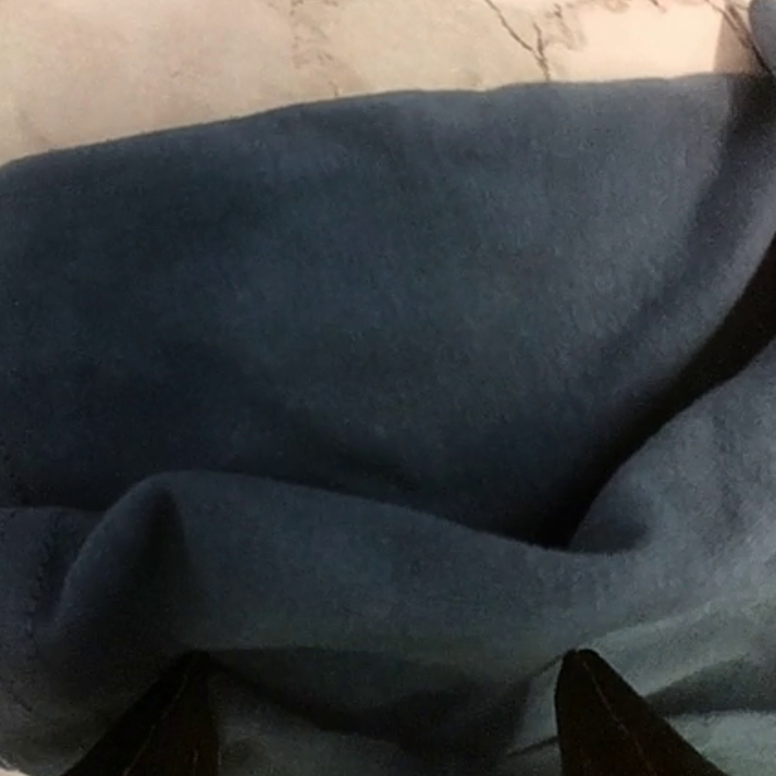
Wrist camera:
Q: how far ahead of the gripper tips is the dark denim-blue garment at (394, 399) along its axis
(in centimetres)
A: 2.0 centimetres
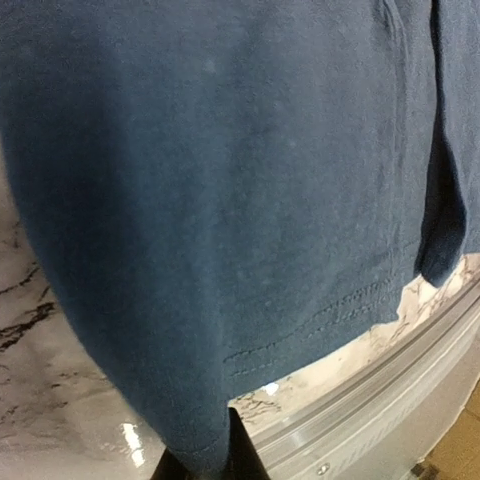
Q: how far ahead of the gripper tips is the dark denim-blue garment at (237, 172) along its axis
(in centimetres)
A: 0.8 centimetres
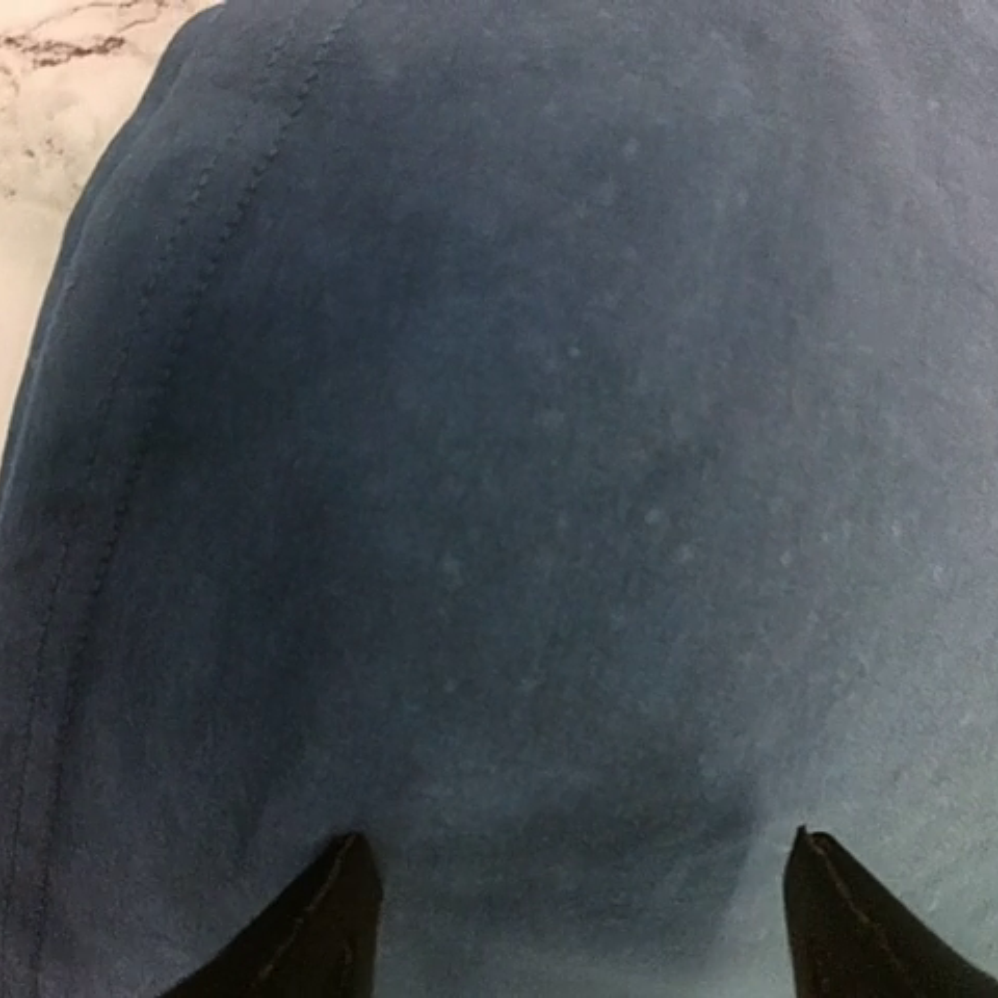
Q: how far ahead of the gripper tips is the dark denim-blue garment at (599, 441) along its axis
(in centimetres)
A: 2.9 centimetres
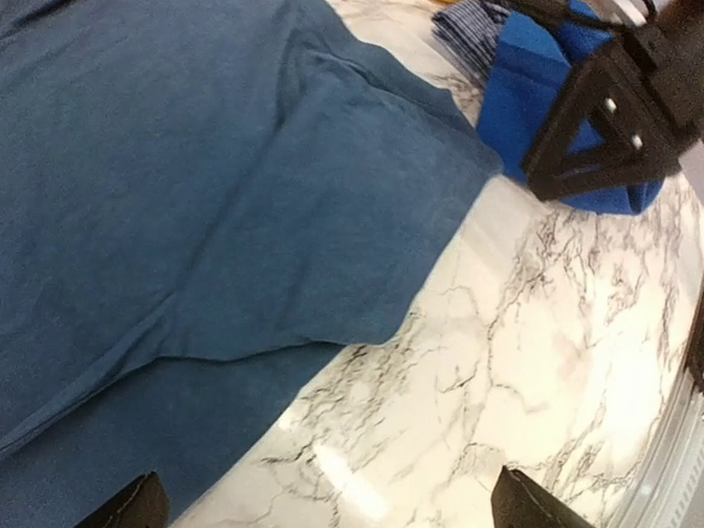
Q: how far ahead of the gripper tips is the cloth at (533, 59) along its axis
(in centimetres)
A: 24.4 centimetres
